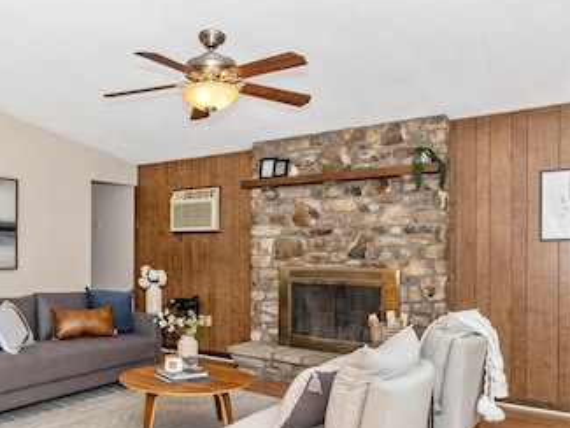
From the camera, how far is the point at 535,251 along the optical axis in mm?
4863

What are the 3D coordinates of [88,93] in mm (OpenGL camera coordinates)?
(-1780, 1085, -4966)

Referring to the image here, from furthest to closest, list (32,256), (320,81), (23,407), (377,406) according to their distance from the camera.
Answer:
(32,256)
(320,81)
(23,407)
(377,406)

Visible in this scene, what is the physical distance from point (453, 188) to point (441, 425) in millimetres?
2567

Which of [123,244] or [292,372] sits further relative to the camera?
[123,244]

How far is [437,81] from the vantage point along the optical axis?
4560 millimetres

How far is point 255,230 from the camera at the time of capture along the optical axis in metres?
6.07

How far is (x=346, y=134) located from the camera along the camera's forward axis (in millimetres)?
5592

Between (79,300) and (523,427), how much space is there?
371cm

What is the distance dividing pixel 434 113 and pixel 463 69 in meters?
0.82

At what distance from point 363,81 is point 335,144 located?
111 centimetres

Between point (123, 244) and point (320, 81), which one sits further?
point (123, 244)

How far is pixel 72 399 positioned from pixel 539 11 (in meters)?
4.08

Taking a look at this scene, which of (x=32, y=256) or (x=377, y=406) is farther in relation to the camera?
(x=32, y=256)

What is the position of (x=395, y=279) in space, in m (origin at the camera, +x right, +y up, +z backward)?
(0.95, -0.60, -5.21)

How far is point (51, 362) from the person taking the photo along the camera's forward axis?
390cm

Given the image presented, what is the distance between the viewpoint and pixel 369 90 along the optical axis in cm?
475

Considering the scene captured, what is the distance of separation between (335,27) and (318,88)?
3.26 ft

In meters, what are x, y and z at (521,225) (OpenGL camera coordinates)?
(1.84, -0.12, -4.93)

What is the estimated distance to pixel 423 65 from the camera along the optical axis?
14.1 feet

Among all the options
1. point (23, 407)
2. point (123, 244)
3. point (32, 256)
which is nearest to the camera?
point (23, 407)

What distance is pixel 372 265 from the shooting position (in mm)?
5363

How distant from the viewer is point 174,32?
3.79 m
